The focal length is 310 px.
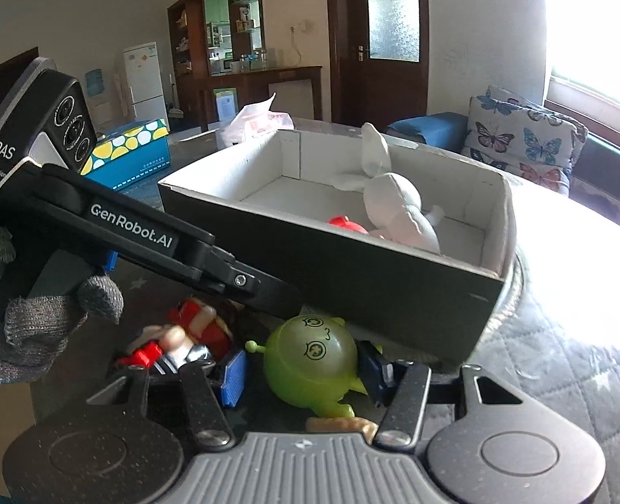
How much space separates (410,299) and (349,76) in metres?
2.672

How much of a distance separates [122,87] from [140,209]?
4724 mm

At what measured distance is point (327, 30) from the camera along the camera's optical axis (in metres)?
2.060

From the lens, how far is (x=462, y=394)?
0.071m

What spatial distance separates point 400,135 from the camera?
124.0 centimetres

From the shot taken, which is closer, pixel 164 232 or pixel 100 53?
pixel 164 232

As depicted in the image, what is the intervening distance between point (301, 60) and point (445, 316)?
2.847 metres

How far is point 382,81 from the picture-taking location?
216.3 cm

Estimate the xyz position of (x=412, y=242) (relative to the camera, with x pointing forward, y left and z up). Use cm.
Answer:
(22.6, -7.8, 0.8)

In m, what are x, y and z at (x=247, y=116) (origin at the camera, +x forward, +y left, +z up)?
(0.483, 0.104, 0.231)

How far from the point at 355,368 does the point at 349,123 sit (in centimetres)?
271.4

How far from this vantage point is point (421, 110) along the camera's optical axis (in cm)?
190.5

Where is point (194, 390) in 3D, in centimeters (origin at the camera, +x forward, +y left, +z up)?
(7.2, 3.1, -3.6)

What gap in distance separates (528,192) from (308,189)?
35.3 cm

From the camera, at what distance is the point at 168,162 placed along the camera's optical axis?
0.509 m

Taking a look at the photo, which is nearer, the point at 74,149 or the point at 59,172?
the point at 59,172

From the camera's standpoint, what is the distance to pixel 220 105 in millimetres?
3680

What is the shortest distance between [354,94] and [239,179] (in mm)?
2478

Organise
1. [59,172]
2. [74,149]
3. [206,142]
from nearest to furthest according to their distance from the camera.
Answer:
[59,172], [74,149], [206,142]

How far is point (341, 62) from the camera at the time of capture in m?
2.230

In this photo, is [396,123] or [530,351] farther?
[396,123]

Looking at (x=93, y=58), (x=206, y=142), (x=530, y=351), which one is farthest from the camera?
(x=93, y=58)

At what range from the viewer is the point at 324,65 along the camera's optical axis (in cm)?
226.7
